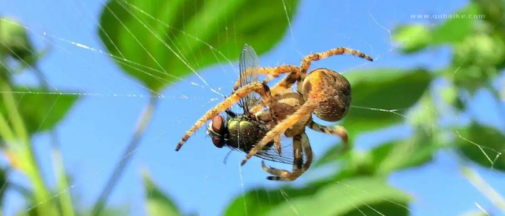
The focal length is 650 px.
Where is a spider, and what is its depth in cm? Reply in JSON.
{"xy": [294, 107], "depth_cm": 6.6}
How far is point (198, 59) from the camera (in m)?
0.070
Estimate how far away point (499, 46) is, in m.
0.071
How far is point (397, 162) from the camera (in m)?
0.067
